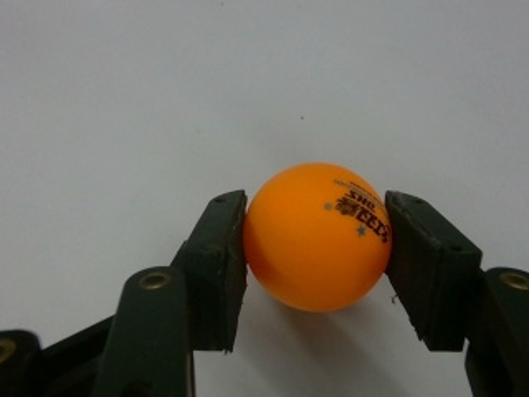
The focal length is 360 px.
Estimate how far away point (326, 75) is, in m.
0.173
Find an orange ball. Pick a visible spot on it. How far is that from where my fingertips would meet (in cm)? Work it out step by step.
Where the fingertips would meet: at (313, 219), depth ~ 11.2 cm
Orange ball: at (316, 234), depth ~ 7.0 cm
Ahead = object depth - fingertip depth = 7.0 - 11.2 = -4.2 cm
Right of the fingertips ~ -0.3 cm
Down from the fingertips ~ 0.0 cm
Total distance = sqrt(ahead**2 + right**2 + down**2) = sqrt((-4.2)**2 + (-0.3)**2 + 0.0**2) = 4.2 cm
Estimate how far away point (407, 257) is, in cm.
8.0
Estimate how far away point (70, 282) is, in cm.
12.5
